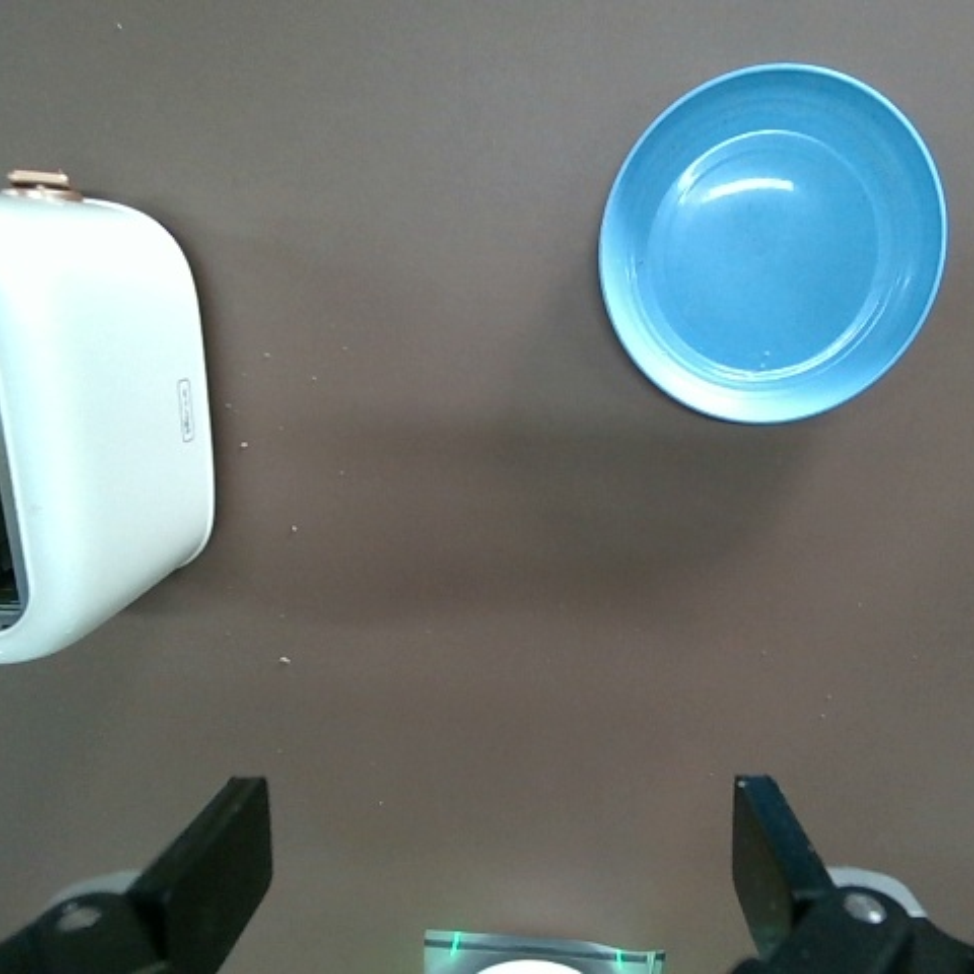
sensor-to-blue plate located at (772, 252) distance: 46.9 cm.
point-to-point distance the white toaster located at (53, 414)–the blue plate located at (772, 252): 39.1 cm.
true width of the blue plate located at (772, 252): 19.6 cm.
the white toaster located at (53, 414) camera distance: 35.3 cm.
